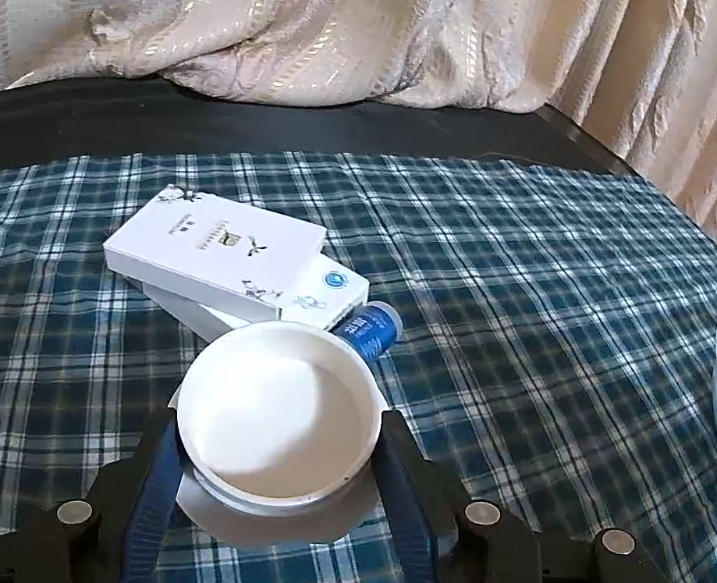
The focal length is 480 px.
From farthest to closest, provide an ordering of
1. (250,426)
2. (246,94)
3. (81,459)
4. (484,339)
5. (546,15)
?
(546,15) > (246,94) > (484,339) > (81,459) > (250,426)

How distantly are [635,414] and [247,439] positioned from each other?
0.210m

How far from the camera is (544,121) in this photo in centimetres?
54.0

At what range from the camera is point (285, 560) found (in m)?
0.139

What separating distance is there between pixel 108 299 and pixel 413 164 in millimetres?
249

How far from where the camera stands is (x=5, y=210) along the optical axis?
0.233 meters

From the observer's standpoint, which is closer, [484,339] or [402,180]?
[484,339]

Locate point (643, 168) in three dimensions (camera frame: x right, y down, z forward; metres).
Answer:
(0.473, -0.194, 0.668)

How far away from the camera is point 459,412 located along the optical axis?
0.199 meters

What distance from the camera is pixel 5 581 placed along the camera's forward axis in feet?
0.164

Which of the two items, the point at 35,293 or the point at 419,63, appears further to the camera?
the point at 419,63

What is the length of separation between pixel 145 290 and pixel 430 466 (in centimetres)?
16.5

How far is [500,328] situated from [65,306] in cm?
21.5

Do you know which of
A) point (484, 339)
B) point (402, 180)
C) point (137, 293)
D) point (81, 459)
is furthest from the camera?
point (402, 180)

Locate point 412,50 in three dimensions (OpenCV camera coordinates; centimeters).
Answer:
(5.3, -20.5, 37.5)

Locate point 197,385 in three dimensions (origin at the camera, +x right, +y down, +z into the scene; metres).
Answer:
(-0.038, 0.023, 0.110)

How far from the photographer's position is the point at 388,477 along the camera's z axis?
9.9cm

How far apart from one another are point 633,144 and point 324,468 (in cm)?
73.8

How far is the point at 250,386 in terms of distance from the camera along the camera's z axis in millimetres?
117

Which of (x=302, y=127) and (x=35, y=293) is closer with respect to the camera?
(x=35, y=293)

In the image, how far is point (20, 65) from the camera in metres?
0.322

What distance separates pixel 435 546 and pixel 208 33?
1.325ft

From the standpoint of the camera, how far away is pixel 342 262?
0.255 meters
